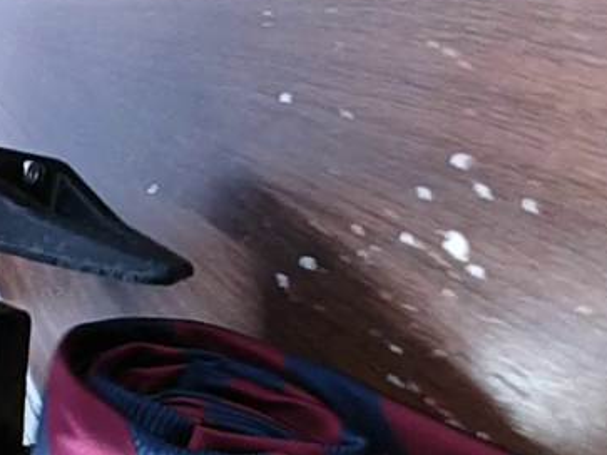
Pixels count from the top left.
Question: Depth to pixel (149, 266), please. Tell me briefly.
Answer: Seen from the camera, pixel (149, 266) lies at a depth of 120 millimeters.

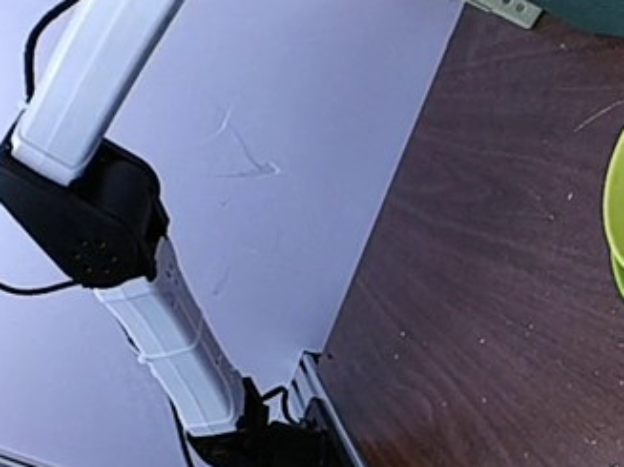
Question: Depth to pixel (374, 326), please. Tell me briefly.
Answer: Seen from the camera, pixel (374, 326) lies at a depth of 669 millimeters.

